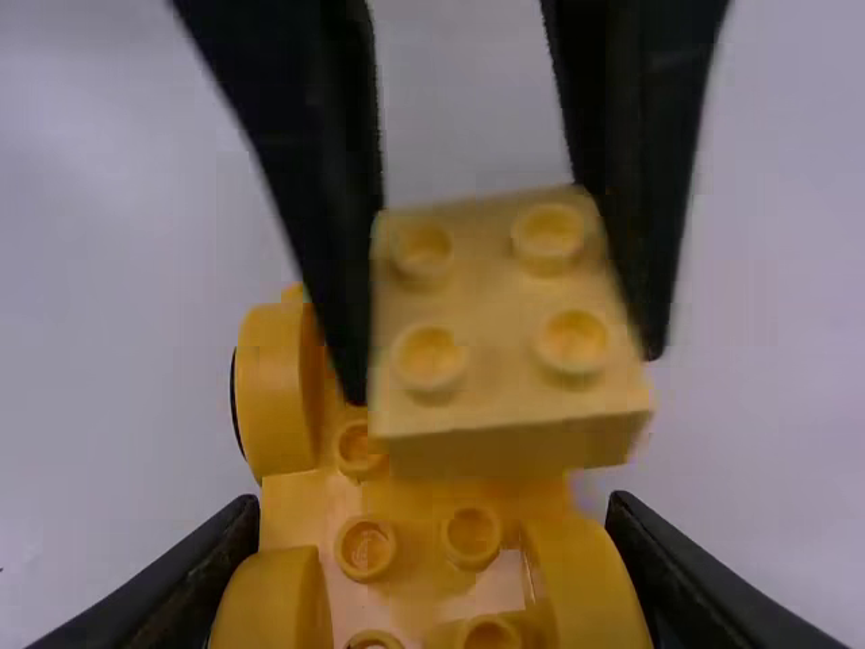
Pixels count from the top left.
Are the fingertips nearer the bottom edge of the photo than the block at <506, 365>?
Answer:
yes
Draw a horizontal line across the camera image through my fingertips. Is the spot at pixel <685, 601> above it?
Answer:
no
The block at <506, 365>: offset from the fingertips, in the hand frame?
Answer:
right: 0.8 cm / up: 3.9 cm / back: 1.1 cm
